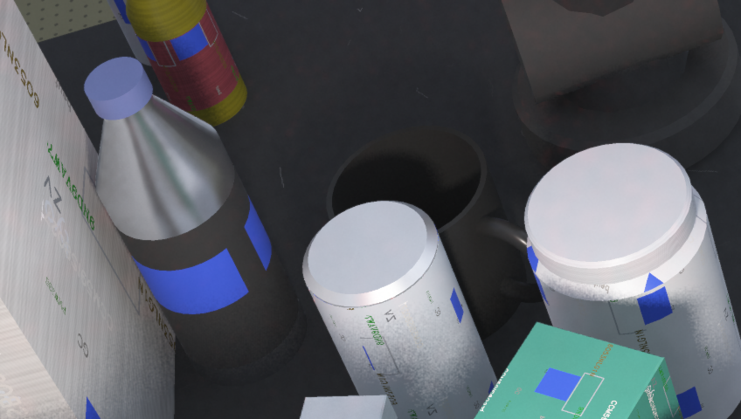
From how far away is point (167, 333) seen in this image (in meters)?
1.135

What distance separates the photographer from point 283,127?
48.95 inches

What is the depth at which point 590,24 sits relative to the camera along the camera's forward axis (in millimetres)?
1061

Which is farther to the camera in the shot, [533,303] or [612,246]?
[533,303]

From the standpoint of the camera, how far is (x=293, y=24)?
4.292ft

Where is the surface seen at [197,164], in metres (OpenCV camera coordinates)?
(-0.084, -0.022, 1.019)

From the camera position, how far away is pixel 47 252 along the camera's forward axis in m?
0.973

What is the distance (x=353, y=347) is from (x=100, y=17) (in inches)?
70.17

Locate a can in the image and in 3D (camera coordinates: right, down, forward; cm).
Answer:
(398,312), at (1.3, 4.7, 96.2)

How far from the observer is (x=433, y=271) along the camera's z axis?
0.966 metres

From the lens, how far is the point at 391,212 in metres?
0.988

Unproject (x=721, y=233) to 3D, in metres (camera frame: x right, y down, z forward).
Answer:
(0.181, 0.012, 1.083)

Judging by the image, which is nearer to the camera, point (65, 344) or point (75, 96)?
point (65, 344)

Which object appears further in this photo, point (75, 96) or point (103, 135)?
point (75, 96)

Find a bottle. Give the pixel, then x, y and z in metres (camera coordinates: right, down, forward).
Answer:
(192, 230), at (-0.087, 0.011, 1.030)

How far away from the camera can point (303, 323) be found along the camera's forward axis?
1.120m

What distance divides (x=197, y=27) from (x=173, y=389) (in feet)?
0.738

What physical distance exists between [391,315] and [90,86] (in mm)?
183

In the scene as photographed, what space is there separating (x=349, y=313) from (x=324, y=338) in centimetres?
15.4
